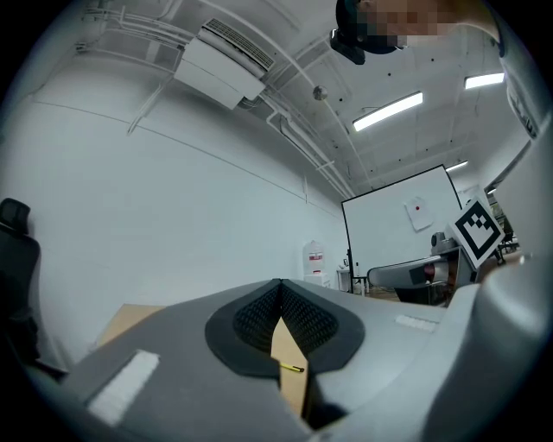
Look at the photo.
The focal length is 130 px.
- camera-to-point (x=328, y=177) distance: 247.9 cm
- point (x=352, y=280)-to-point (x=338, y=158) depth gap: 200.3 cm
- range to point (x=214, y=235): 100.7 cm
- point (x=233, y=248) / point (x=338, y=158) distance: 345.8 cm
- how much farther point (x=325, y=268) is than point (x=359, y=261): 56.0 cm
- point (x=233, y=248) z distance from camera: 110.7 cm
